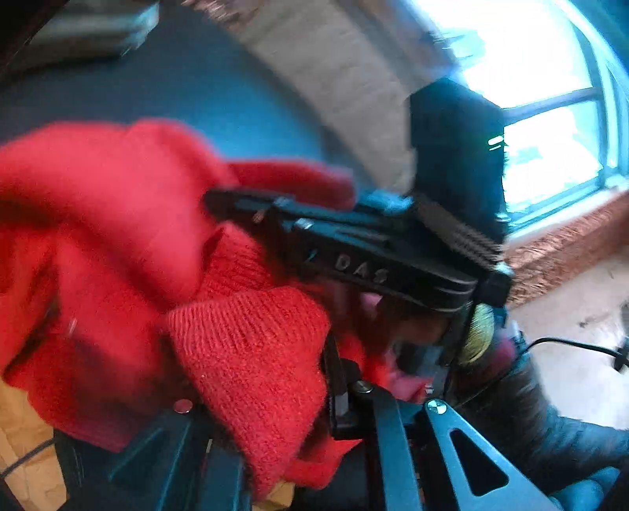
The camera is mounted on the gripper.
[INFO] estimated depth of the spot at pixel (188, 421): 6 centimetres
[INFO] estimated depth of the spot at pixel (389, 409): 7 centimetres
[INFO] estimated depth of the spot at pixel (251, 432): 7 centimetres
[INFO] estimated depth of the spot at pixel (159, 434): 5 centimetres
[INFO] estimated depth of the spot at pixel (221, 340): 9 centimetres
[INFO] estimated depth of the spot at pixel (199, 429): 6 centimetres
